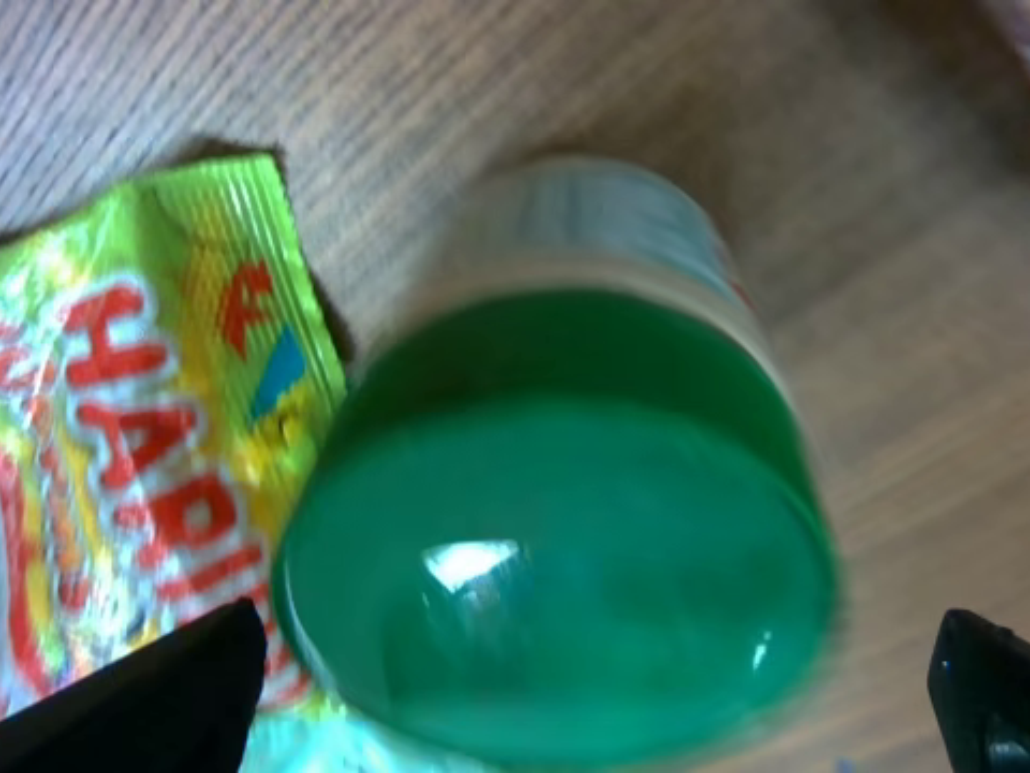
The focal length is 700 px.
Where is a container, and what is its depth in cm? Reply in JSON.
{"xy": [556, 567], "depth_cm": 7.4}
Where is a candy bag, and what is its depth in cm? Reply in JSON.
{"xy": [134, 385], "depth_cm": 13.2}
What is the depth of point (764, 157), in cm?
13.4
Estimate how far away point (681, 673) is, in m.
0.083
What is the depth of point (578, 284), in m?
0.081
